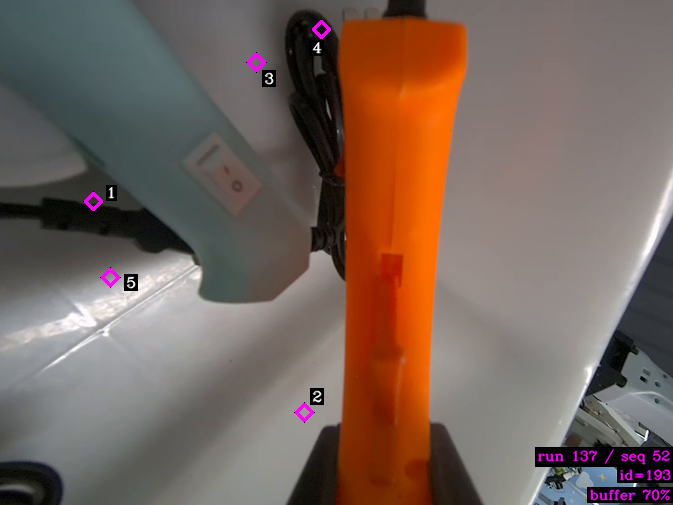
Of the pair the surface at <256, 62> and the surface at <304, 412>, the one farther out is the surface at <304, 412>.
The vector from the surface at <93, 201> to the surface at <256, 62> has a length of 6 centimeters.
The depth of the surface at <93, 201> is 10 centimeters.
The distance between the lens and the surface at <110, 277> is 11 centimeters.
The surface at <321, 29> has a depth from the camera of 11 centimeters.
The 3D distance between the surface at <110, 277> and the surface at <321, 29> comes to 10 centimeters.
